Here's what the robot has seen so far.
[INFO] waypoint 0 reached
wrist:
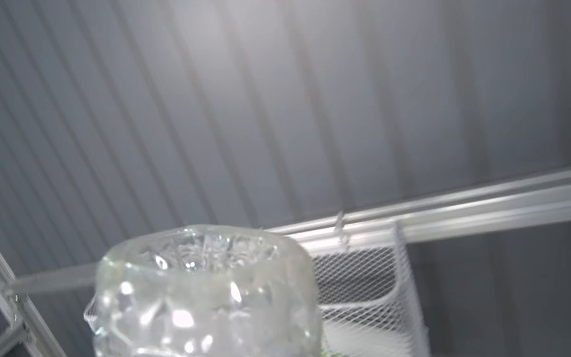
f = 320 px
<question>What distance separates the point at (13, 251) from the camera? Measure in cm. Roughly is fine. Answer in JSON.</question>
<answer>{"value_cm": 57}</answer>
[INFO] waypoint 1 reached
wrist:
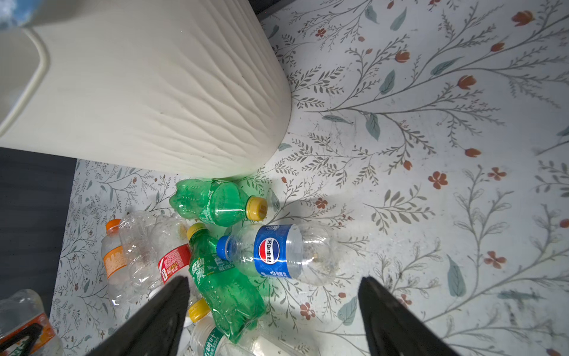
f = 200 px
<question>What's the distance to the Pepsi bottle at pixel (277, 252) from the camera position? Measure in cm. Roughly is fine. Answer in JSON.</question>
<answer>{"value_cm": 22}</answer>
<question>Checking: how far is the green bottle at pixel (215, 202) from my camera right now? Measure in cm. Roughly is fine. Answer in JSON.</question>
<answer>{"value_cm": 27}</answer>
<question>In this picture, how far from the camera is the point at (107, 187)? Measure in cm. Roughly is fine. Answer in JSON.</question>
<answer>{"value_cm": 52}</answer>
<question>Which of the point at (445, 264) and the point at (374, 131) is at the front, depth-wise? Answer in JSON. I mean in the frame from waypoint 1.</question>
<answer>{"value": "point at (445, 264)"}</answer>
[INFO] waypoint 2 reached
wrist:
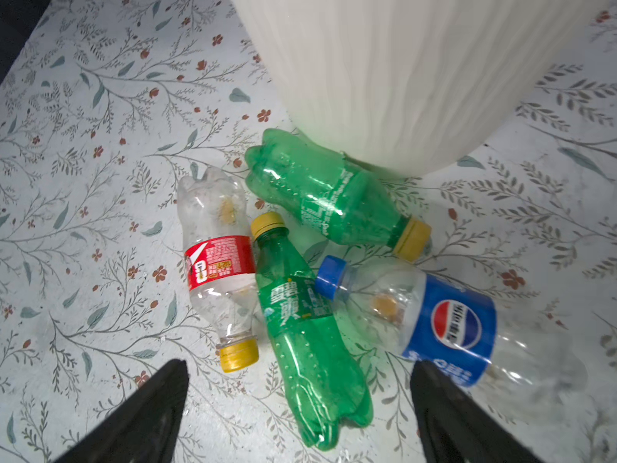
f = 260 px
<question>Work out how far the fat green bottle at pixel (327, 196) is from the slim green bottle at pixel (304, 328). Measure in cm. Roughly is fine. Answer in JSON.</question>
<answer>{"value_cm": 9}</answer>
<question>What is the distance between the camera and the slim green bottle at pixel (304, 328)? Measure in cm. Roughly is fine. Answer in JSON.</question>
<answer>{"value_cm": 17}</answer>
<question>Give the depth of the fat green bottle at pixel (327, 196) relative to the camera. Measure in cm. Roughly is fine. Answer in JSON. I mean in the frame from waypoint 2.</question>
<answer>{"value_cm": 19}</answer>
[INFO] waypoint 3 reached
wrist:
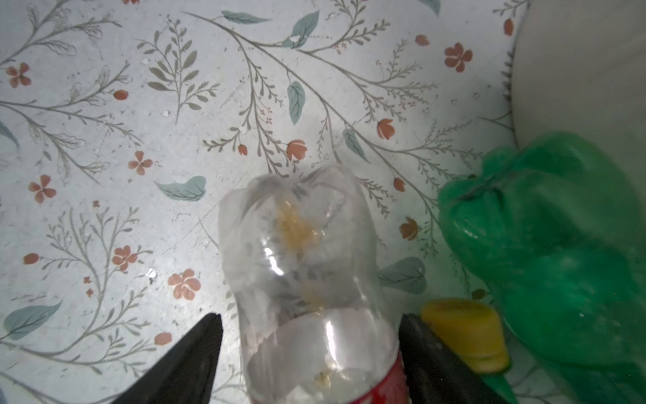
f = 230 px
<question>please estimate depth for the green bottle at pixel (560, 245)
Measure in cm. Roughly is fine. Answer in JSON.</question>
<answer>{"value_cm": 8}</answer>
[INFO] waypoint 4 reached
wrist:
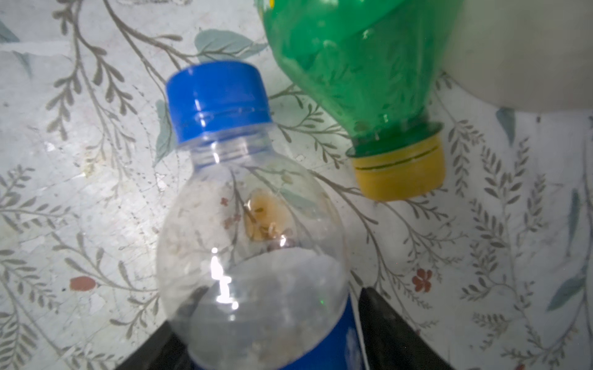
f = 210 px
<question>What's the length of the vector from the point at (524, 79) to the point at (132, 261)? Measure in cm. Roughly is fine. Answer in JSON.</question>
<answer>{"value_cm": 19}</answer>
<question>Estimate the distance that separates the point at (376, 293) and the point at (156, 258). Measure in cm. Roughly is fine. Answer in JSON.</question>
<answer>{"value_cm": 10}</answer>
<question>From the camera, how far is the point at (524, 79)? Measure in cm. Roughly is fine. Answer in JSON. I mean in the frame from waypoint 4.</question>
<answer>{"value_cm": 9}</answer>
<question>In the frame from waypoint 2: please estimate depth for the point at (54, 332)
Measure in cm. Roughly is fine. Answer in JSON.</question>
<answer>{"value_cm": 28}</answer>
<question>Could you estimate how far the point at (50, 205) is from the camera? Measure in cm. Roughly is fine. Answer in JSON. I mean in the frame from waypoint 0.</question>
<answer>{"value_cm": 49}</answer>
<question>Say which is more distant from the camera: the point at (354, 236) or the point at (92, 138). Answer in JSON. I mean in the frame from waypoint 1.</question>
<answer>{"value": "point at (354, 236)"}</answer>
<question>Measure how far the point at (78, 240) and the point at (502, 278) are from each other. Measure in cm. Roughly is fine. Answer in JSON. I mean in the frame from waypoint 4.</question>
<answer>{"value_cm": 24}</answer>
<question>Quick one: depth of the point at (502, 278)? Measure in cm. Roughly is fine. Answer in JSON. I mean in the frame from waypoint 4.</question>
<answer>{"value_cm": 13}</answer>
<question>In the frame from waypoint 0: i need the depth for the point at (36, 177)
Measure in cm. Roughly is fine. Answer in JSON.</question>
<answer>{"value_cm": 47}</answer>
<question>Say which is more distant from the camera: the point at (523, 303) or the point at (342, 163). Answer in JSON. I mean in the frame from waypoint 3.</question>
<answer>{"value": "point at (342, 163)"}</answer>
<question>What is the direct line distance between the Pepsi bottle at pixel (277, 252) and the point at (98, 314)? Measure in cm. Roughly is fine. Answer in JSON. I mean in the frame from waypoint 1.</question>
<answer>{"value_cm": 50}</answer>
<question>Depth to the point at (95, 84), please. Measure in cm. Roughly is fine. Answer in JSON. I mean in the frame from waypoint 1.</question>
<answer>{"value_cm": 12}</answer>
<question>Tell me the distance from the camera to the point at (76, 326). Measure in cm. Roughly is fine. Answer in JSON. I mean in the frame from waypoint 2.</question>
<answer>{"value_cm": 28}</answer>
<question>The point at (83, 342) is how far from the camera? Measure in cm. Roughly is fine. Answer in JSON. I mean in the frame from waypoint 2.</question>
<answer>{"value_cm": 27}</answer>
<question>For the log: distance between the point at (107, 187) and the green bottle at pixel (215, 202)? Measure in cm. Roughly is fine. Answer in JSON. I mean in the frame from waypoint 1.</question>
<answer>{"value_cm": 44}</answer>
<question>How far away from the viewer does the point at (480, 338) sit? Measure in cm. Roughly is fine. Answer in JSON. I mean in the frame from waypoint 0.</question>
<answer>{"value_cm": 40}</answer>
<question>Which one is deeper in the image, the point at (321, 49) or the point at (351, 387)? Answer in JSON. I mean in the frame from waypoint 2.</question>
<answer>{"value": "point at (351, 387)"}</answer>
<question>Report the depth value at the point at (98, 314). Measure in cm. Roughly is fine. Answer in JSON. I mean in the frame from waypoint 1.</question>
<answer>{"value_cm": 44}</answer>
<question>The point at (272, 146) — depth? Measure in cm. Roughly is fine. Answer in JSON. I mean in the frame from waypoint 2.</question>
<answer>{"value_cm": 21}</answer>
